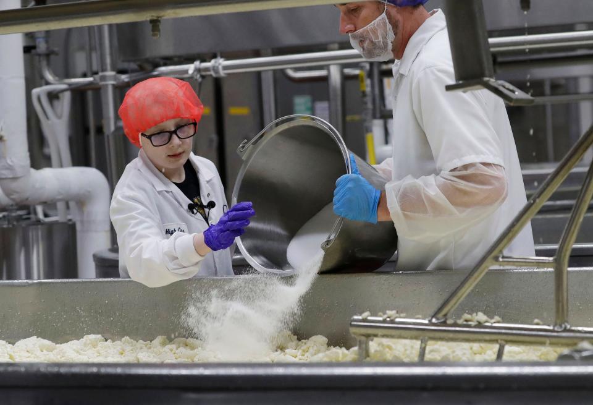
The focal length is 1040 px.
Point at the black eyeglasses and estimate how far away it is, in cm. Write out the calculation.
Pixel: (168, 135)
Edges: (148, 140), (197, 128)
Apparent size = sqrt((197 - 148)**2 + (140 - 128)**2) = 50 px
Physical size ~ 13.3 cm
Distance from the camera = focal length * physical size / apparent size = 1040 * 13.3 / 50 = 276.6 cm
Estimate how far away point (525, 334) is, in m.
2.149
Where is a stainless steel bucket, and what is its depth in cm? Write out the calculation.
Pixel: (301, 193)
Edges: (258, 134), (358, 270)
Apparent size = sqrt((358 - 258)**2 + (270 - 134)**2) = 169 px
Physical size ~ 46.1 cm
Distance from the camera = focal length * physical size / apparent size = 1040 * 46.1 / 169 = 283.7 cm
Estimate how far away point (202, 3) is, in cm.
205.5
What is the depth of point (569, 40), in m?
3.389
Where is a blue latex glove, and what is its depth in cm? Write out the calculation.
Pixel: (356, 196)
Edges: (350, 154), (365, 221)
Apparent size = sqrt((365 - 350)**2 + (221 - 154)**2) = 69 px
Physical size ~ 16.4 cm
Distance from the camera = focal length * physical size / apparent size = 1040 * 16.4 / 69 = 247.2 cm
